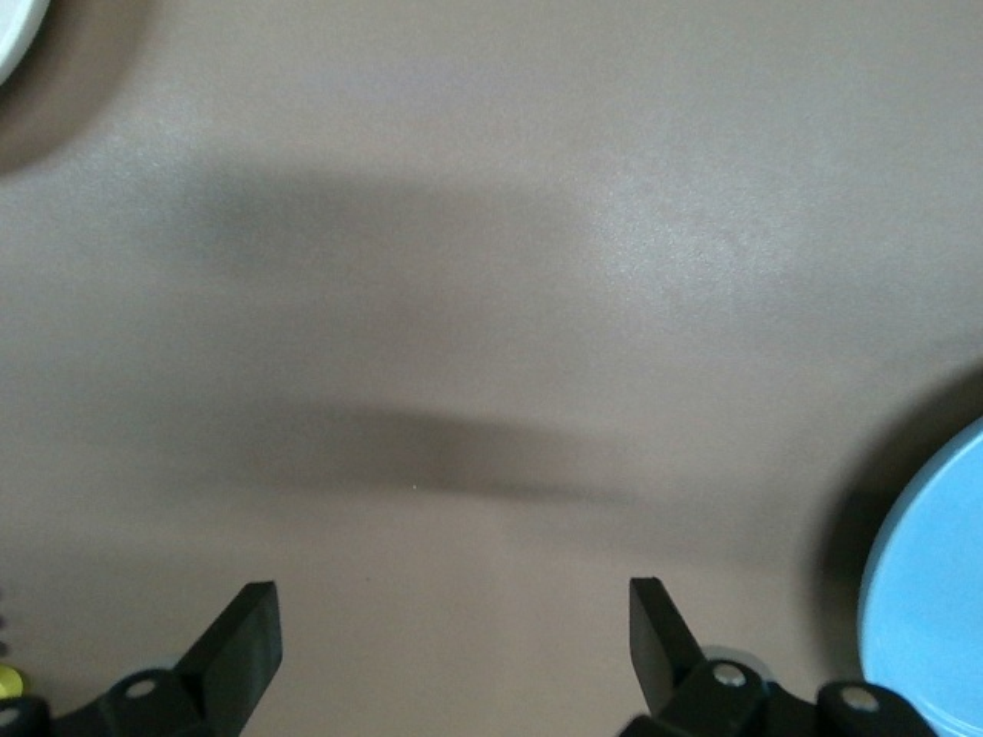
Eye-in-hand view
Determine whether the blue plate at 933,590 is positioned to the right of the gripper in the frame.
Yes.
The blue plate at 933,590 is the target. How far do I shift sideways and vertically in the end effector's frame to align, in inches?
7.4 to the right, 1.5 down
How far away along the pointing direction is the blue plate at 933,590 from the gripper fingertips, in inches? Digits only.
2.7
